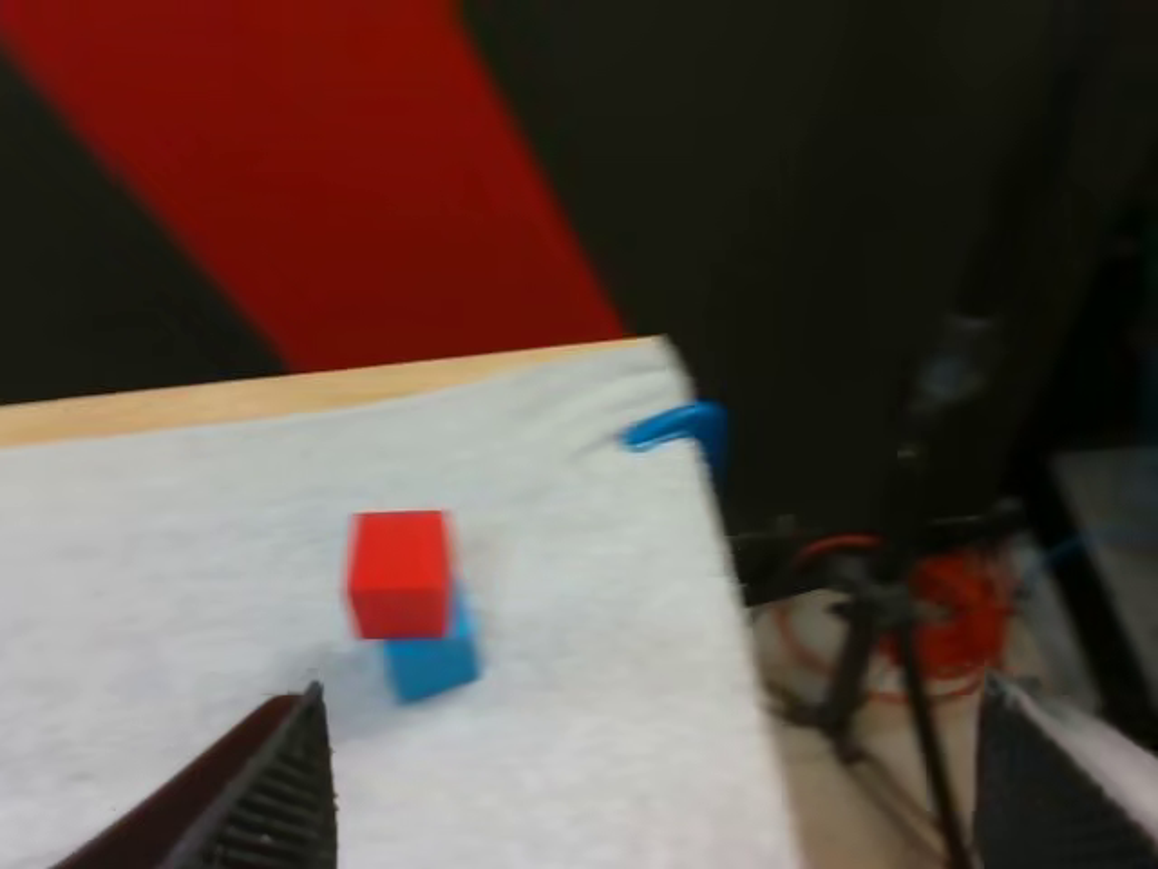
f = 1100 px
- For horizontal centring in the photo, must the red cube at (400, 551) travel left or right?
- right
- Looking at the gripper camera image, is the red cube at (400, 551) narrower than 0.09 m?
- yes
